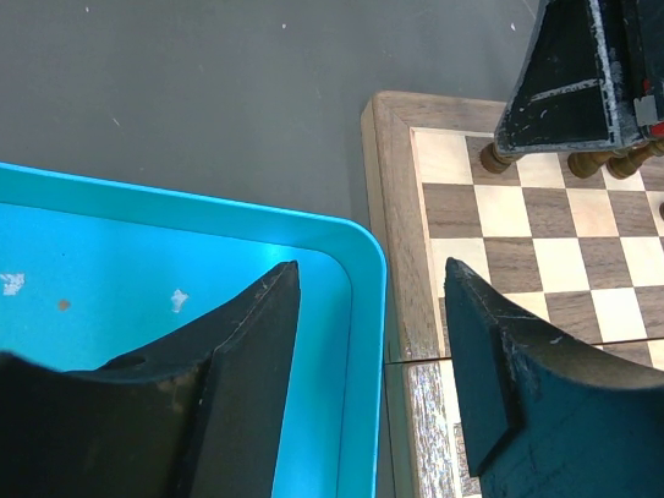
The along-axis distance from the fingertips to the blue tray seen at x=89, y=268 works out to 3.3 centimetres.
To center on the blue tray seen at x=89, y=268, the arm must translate left.
